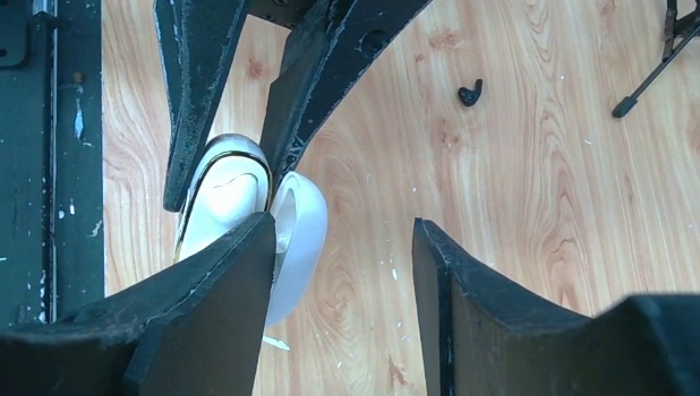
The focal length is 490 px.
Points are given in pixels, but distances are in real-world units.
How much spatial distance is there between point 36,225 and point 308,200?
29.4 centimetres

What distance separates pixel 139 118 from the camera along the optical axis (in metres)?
0.37

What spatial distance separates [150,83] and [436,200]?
0.808 ft

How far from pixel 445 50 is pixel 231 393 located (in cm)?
38.1

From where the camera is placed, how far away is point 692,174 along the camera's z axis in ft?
1.49

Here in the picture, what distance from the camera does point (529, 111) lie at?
16.96 inches

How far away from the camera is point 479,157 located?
0.41 meters

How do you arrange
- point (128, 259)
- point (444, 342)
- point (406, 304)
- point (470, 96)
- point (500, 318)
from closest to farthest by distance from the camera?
point (500, 318)
point (444, 342)
point (128, 259)
point (406, 304)
point (470, 96)

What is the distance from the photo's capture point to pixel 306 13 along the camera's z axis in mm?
171

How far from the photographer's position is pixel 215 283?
9.4cm

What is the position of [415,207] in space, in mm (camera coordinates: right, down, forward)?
(54, 8, 399)

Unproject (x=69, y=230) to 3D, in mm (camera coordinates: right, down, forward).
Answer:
(-202, 23, 356)

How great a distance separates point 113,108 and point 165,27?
23.1 centimetres

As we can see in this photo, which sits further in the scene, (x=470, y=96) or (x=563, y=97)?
(x=563, y=97)

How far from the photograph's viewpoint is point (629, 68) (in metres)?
0.46

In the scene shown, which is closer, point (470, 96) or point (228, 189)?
point (228, 189)

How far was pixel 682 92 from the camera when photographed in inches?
18.31

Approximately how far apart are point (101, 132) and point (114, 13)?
0.320 feet

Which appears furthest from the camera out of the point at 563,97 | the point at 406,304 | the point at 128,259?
the point at 563,97

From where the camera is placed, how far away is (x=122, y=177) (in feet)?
1.19

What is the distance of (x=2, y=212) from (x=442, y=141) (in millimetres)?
334

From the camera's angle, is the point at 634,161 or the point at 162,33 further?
the point at 634,161

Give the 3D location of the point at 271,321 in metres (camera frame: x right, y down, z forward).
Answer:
(-0.024, 0.039, 0.155)
